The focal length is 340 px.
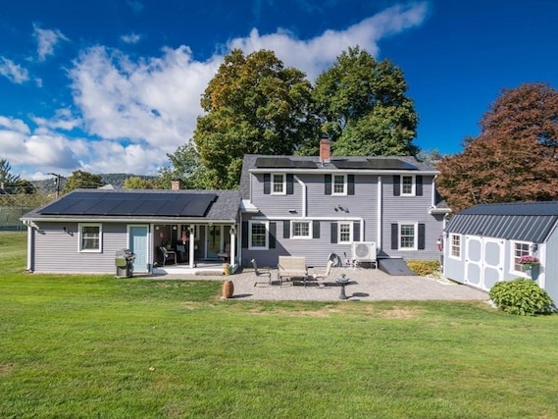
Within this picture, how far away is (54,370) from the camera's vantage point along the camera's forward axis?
4.88 m

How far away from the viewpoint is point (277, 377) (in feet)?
15.7

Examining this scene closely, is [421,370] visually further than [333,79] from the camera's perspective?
No

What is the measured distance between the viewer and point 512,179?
1904cm

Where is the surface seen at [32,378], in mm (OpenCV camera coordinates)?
(-3299, 2260, 4616)

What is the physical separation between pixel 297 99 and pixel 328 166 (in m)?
12.4

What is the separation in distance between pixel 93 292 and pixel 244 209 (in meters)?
8.21

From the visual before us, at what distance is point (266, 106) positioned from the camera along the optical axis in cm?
2746

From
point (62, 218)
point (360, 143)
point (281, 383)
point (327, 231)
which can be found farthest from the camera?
point (360, 143)

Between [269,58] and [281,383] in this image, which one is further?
[269,58]

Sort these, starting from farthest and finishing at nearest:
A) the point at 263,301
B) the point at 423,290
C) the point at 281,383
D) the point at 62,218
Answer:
the point at 62,218 > the point at 423,290 > the point at 263,301 > the point at 281,383

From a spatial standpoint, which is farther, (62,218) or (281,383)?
(62,218)

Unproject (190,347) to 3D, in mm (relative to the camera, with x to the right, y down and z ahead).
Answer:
(-1516, 2375, 5891)

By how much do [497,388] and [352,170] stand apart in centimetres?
1439

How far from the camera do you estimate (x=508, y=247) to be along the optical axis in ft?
35.6

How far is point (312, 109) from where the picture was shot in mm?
31390

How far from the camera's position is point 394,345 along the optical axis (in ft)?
20.3

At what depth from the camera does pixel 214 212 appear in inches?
642

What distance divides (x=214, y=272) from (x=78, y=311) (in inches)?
286

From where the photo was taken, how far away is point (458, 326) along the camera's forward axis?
775 centimetres

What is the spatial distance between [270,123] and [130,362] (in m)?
25.1

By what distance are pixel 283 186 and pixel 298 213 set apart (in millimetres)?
1612

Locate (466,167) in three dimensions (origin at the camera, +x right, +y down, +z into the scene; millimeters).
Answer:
(11269, -2542, 20448)
